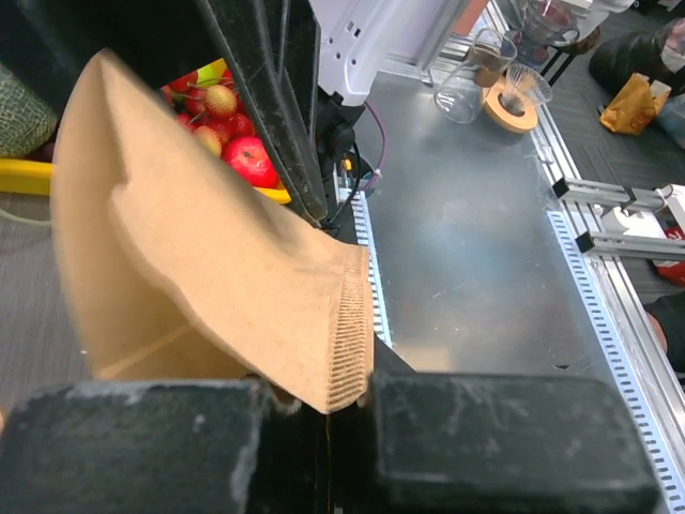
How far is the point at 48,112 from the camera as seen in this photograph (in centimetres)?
39.6

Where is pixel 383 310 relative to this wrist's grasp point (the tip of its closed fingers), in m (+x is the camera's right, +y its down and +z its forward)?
(0.053, 0.044, 0.369)

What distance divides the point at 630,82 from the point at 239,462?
3335mm

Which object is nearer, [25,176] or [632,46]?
[25,176]

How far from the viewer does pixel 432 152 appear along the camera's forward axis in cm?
69.6

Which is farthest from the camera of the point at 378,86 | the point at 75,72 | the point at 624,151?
the point at 624,151

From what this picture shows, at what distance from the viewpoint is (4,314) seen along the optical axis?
38.6cm

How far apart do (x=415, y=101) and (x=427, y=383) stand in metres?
0.783

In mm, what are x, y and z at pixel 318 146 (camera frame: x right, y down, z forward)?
(-29, -129, 479)

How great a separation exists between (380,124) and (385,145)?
41mm

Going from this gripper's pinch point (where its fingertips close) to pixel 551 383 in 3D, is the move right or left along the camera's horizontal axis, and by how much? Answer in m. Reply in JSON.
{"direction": "right", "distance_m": 0.020}

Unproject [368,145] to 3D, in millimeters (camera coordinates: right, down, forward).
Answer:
(39, -177, 654)

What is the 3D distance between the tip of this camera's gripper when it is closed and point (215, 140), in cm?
36.5

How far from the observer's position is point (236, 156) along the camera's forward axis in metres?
0.470

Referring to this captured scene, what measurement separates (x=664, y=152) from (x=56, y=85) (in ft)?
11.613

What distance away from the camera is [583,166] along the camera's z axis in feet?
7.799

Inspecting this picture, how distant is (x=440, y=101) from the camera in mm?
769

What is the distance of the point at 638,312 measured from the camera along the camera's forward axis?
2.183ft

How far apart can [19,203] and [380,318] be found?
0.414m

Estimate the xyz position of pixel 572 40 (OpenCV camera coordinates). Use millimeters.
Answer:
(425, -407, 772)

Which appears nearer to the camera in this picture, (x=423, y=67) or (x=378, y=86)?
(x=378, y=86)

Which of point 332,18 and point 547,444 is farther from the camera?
point 332,18

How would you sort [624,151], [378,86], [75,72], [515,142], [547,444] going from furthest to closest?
[624,151] → [515,142] → [378,86] → [75,72] → [547,444]

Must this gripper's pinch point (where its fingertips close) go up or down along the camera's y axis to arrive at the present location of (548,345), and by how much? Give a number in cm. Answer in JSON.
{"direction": "down", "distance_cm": 10.0}

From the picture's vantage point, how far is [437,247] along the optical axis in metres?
0.596

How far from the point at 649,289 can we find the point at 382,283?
78.47 inches

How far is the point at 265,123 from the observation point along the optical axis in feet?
0.358
